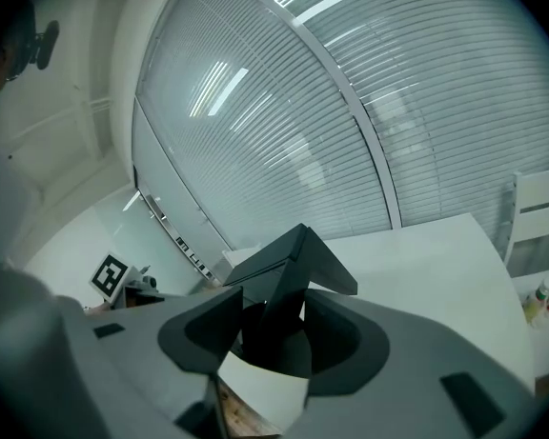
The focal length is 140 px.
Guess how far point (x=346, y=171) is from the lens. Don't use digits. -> Forty-three centimetres
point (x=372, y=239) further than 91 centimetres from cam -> No
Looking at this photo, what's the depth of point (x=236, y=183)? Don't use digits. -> Seventy-one centimetres
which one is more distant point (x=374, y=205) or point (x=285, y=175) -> Point (x=285, y=175)
